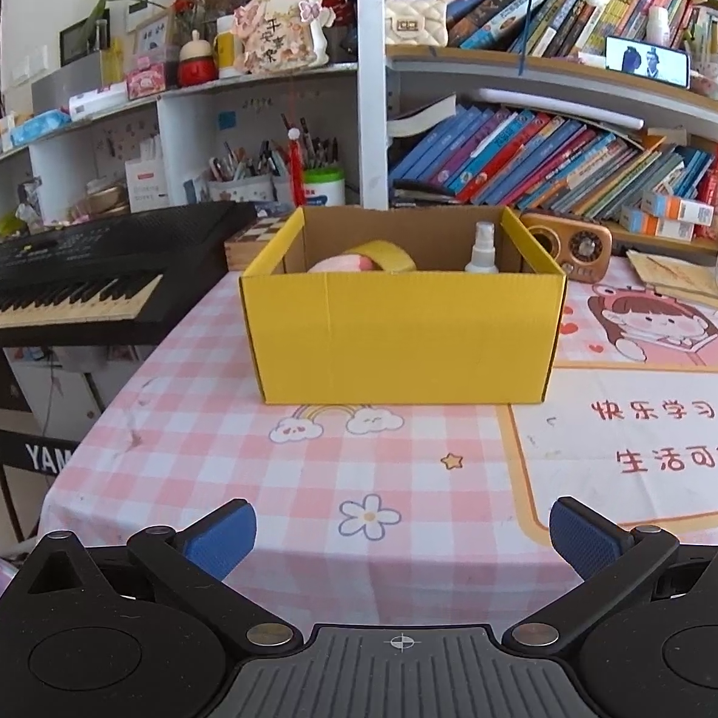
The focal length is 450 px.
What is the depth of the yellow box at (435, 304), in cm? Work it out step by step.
Real span ≈ 23.9 cm
Opposite edges: (243, 306), (562, 304)
Apparent span = √((562 - 243)² + (306 - 304)²) = 319 px
Depth = focal length × real span / apparent span = 450 × 23.9 / 319 = 33.7 cm
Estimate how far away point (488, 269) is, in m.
0.42
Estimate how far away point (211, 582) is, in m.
0.07
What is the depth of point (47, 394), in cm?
105.6
